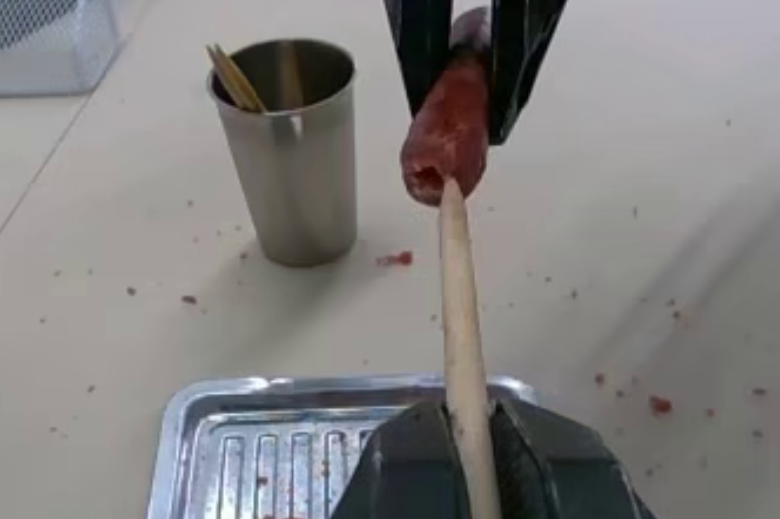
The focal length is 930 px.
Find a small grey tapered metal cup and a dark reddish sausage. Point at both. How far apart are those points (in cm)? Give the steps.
Small grey tapered metal cup: at (294, 149), depth ≈ 36.4 cm
Dark reddish sausage: at (445, 146), depth ≈ 16.3 cm
Offset in the image plane ≈ 7.0 cm
Depth offset = 36.4 − 16.3 = 20.1 cm
Straight-line distance = √(offset in the image plane² + depth offset²) = √(7.0² + 20.1²) = 21.3 cm
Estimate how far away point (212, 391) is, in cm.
34.8
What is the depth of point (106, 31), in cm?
55.5
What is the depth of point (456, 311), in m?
0.117
